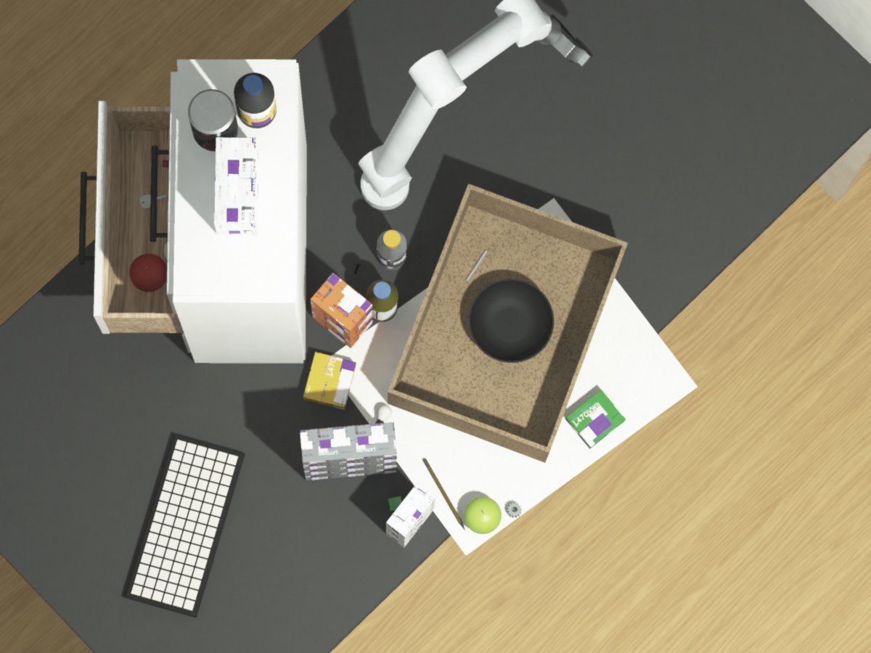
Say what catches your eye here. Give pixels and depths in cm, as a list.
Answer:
- box [329, 381]: 469.0 cm
- cube [394, 503]: 465.3 cm

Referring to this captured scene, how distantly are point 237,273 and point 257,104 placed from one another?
27.3cm

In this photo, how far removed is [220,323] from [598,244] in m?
0.741

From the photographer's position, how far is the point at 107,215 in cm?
446.1

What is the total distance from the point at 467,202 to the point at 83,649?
52.81 inches

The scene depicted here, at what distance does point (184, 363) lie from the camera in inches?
185.82

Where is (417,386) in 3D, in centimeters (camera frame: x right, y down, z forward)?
(-3.2, 10.7, 471.7)

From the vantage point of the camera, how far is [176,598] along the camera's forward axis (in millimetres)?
4618

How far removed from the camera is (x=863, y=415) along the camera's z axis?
5501 millimetres

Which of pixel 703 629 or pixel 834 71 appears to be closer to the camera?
pixel 834 71

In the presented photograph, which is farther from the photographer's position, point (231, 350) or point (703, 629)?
point (703, 629)

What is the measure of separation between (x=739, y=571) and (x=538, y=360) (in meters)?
0.936

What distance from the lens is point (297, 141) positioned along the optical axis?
14.036 feet

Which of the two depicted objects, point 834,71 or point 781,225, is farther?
point 781,225

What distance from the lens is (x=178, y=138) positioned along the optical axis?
4.275 metres

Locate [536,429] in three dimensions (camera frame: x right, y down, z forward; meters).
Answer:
(0.179, 0.184, 4.705)

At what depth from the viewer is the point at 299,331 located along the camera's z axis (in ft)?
14.681

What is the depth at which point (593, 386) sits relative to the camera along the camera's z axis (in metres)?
4.726
